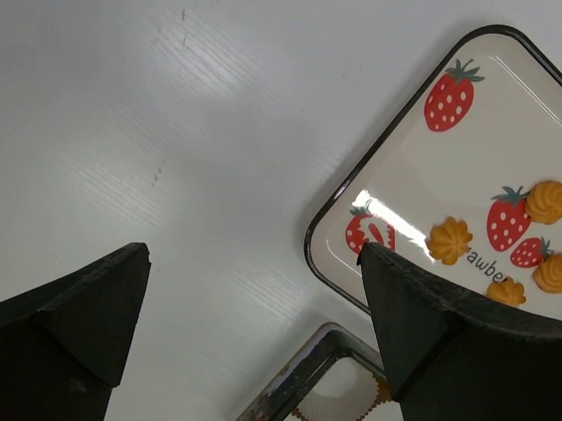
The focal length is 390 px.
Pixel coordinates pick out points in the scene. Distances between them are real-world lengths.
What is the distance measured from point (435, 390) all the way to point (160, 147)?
288 millimetres

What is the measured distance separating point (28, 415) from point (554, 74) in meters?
0.42

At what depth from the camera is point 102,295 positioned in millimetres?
108

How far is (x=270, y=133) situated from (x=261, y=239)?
9.6cm

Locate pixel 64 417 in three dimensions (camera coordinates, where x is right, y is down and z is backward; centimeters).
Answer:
(-5.0, 4.8, -8.8)

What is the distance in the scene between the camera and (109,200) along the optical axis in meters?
0.33

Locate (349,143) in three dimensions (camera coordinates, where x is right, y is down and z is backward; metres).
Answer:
(0.060, -0.059, -0.341)

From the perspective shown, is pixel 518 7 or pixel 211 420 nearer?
pixel 518 7

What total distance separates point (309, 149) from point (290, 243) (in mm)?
88

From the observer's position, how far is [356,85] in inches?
12.92

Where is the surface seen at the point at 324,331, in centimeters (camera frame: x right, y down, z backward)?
(4.2, 11.7, -37.8)

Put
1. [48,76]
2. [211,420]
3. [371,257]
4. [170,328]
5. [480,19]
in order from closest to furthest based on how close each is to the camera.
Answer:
[371,257] → [48,76] → [480,19] → [170,328] → [211,420]

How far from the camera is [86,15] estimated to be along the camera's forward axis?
292mm

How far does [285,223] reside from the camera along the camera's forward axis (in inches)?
13.96

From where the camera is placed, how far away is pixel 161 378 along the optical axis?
0.39 m

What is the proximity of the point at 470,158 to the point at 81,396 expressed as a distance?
35.4cm

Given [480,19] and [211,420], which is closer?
[480,19]

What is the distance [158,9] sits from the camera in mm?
296

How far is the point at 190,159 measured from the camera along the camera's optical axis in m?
0.33

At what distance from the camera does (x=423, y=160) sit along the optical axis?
351 mm

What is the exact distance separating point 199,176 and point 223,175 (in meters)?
0.02

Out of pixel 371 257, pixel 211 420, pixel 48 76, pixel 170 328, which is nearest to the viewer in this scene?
pixel 371 257

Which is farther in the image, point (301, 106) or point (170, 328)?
point (170, 328)
